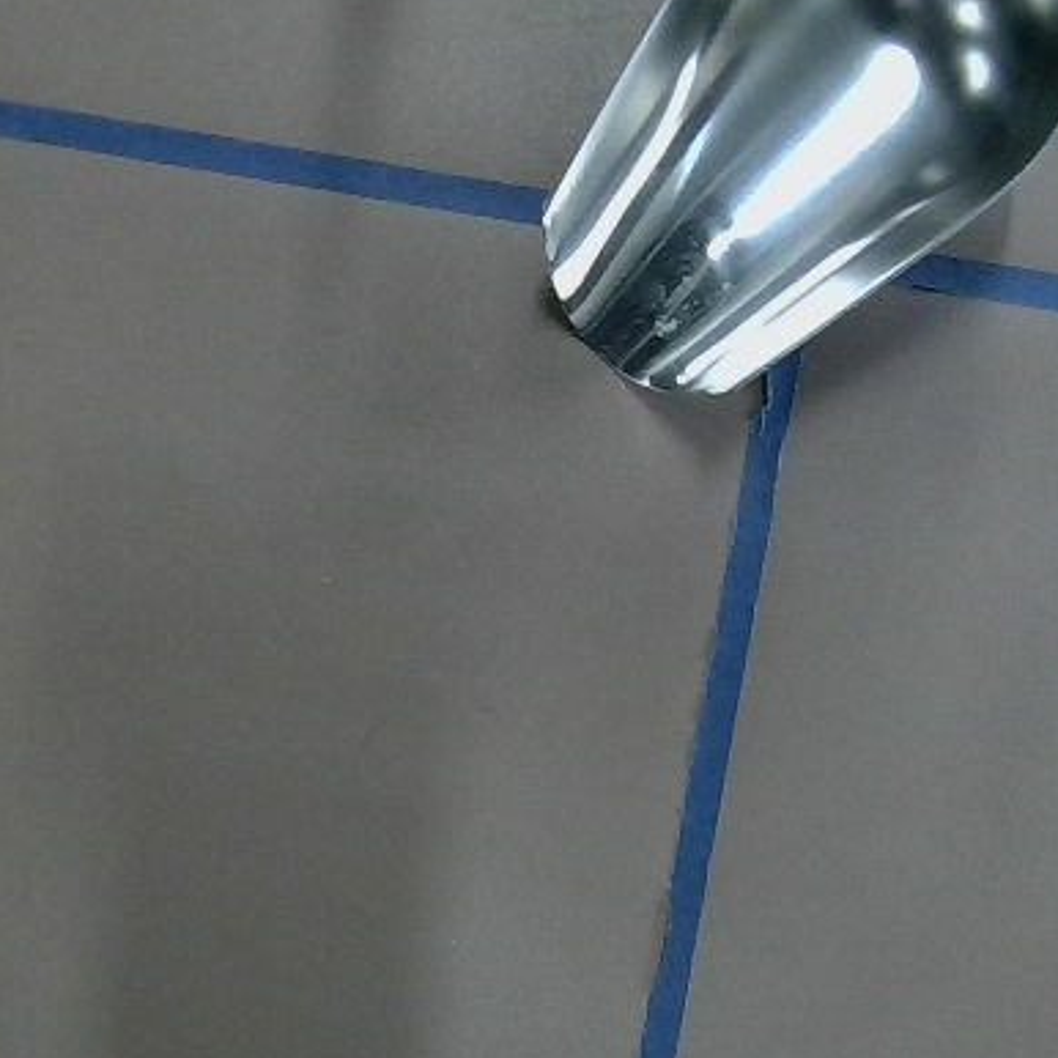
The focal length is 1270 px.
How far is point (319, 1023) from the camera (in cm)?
35.5
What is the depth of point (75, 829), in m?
0.356
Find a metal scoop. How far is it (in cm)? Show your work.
Pixel: (823, 127)
Opposite edges: (647, 28), (967, 224)
Span in pixels = √((967 - 647)² + (224 - 28)²) = 375 px
Actual span ≈ 9.5 cm
Depth = focal length · actual span / span in pixels = 1270 · 9.5 / 375 = 32.2 cm
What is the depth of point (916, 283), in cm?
34.7
